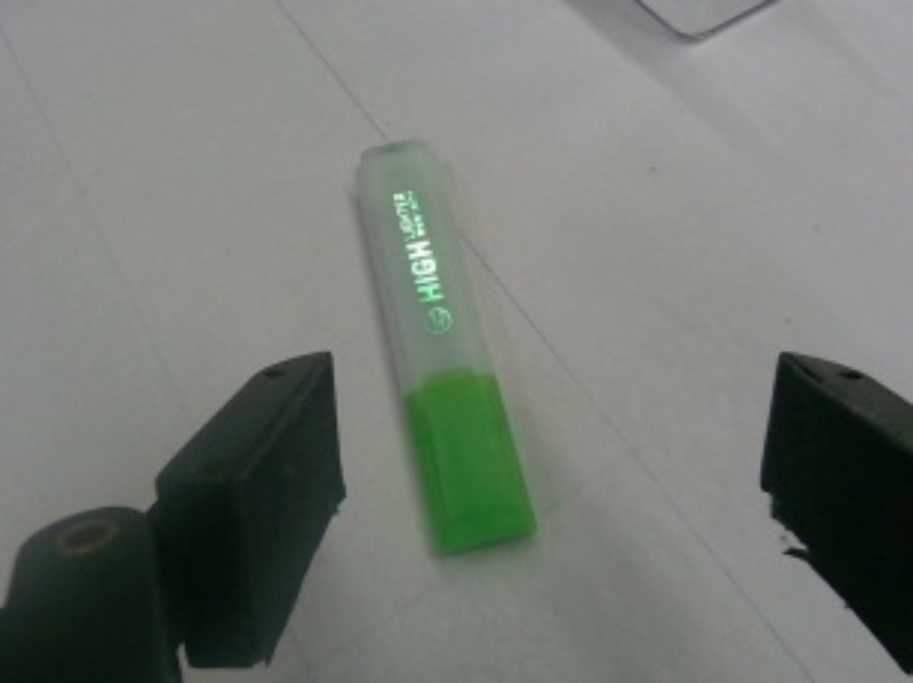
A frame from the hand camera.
For a 0.05 meters opening, is the highlighter narrow enough? Yes or no?
Answer: Yes.
Camera-to-highlighter range? [meters] Leave out the unit.
Answer: 0.16
